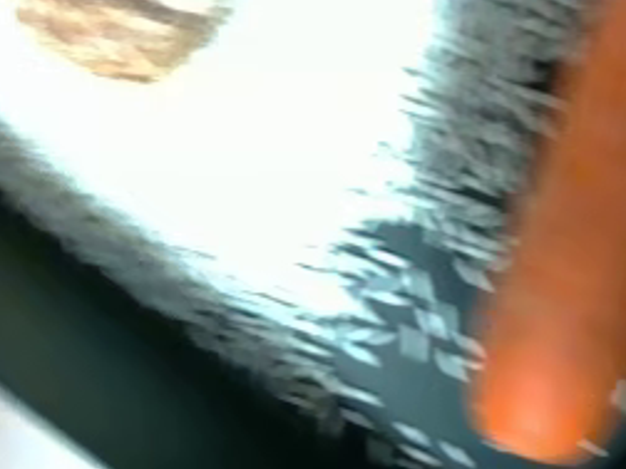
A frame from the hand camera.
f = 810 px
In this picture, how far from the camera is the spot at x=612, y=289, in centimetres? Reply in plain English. From the lens, the spot at x=612, y=289 is about 13.4 centimetres away.
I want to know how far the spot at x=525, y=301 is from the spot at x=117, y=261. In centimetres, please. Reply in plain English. The distance of the spot at x=525, y=301 from the spot at x=117, y=261 is about 8.7 centimetres.
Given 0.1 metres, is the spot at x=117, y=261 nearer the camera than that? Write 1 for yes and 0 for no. 0
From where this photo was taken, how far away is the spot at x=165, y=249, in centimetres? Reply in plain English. Relative to the camera, the spot at x=165, y=249 sits at a depth of 17.5 centimetres.
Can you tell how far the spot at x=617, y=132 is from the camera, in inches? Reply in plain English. Relative to the camera, the spot at x=617, y=132 sits at a depth of 5.2 inches.
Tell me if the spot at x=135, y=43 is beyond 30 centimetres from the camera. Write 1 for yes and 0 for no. 0
